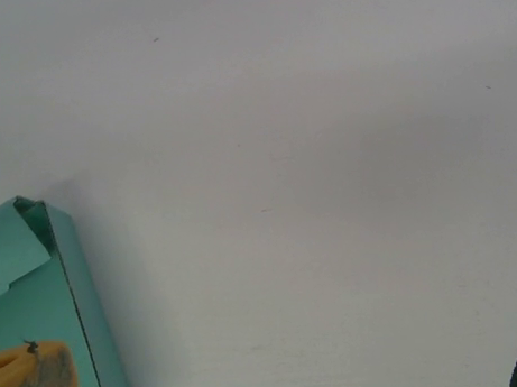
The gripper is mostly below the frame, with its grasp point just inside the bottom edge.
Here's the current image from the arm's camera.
(1) From the camera, how far is the box at (8, 294)? Reply in plain English.
Solution: Looks like 11.1 inches.
(2) sideways offset the box at (8, 294) vs gripper
Reply in plain English.
Solution: Just about 7.3 inches to the left.
